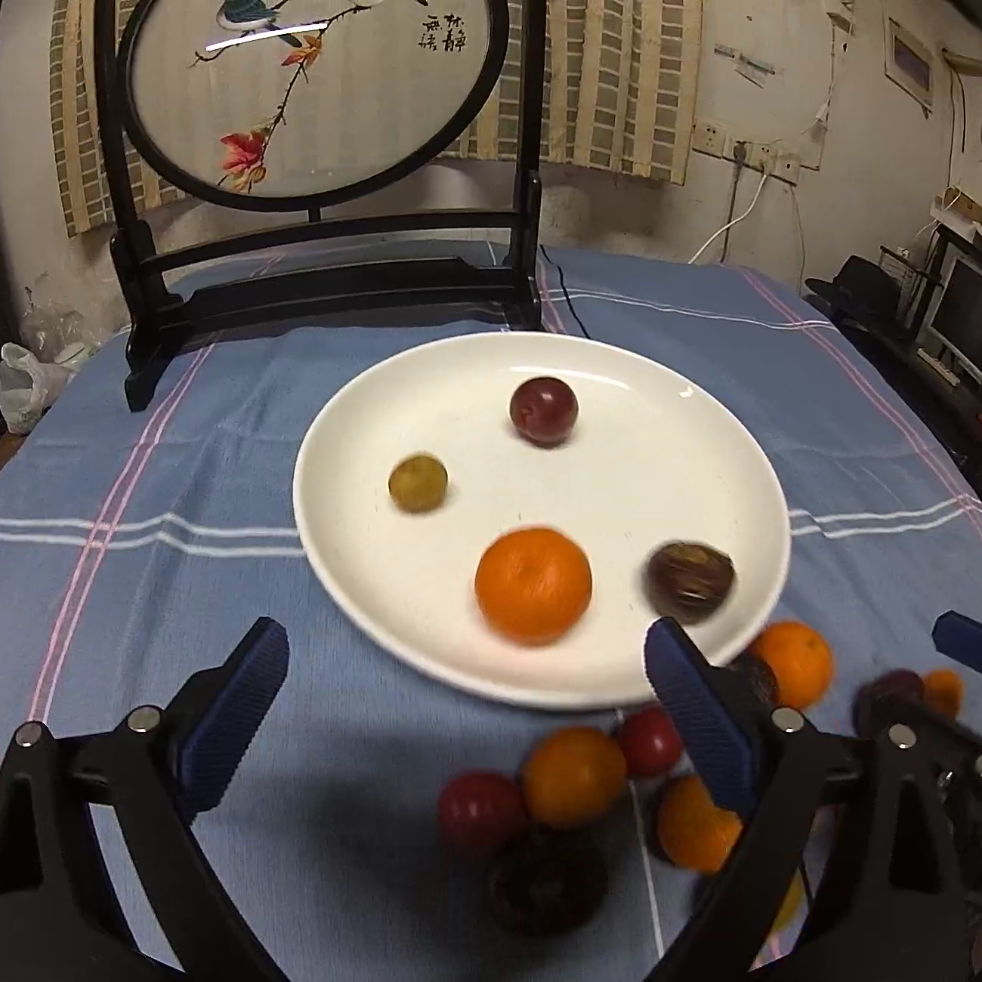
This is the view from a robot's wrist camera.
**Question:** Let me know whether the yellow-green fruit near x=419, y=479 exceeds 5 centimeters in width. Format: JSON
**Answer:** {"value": false}

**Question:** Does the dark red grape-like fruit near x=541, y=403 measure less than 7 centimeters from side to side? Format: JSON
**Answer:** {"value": true}

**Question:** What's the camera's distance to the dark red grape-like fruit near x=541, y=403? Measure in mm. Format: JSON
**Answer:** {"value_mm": 251}

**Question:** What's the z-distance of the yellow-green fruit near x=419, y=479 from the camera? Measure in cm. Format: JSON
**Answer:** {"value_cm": 22.5}

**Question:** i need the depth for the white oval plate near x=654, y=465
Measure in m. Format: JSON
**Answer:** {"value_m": 0.263}

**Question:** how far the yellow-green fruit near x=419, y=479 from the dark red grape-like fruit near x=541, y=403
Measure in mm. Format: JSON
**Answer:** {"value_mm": 82}

